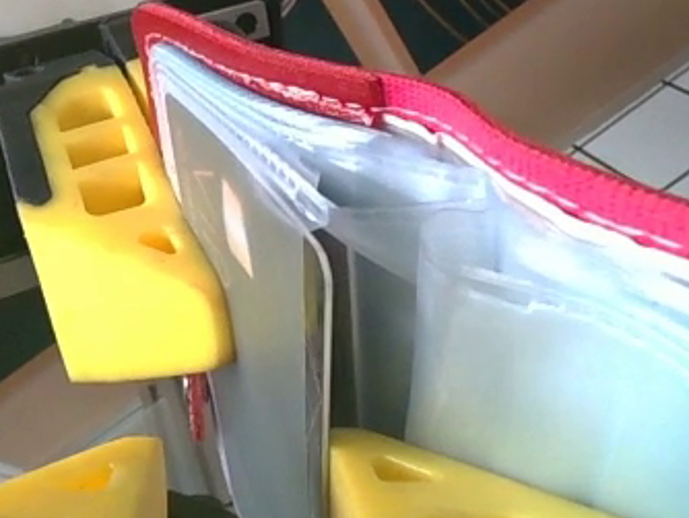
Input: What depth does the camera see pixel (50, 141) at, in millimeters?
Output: About 138 mm.
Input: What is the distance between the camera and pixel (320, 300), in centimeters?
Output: About 8.6 cm.
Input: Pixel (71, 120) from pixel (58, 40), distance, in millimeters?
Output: About 31 mm.
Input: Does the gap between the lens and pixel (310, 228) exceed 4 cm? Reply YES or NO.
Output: YES.
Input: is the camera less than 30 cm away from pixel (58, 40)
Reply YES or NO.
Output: YES.
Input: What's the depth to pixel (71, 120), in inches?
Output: About 5.8 in.
